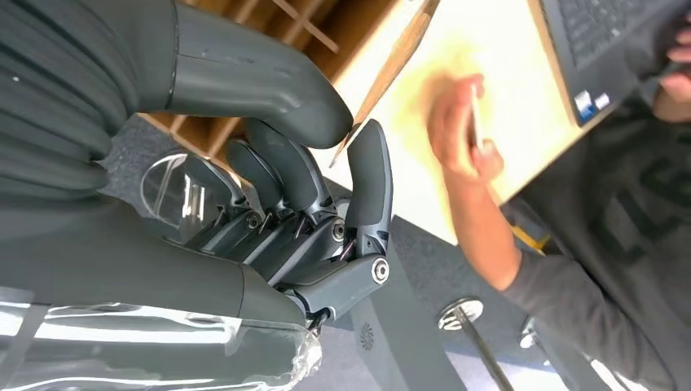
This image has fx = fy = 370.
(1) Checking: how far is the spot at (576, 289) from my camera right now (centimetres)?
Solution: 46.8 cm
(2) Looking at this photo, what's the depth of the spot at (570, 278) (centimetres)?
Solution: 47.1 cm
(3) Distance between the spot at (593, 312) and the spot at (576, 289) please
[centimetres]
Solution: 3.4 cm
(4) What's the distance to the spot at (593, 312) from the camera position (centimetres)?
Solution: 46.2 cm
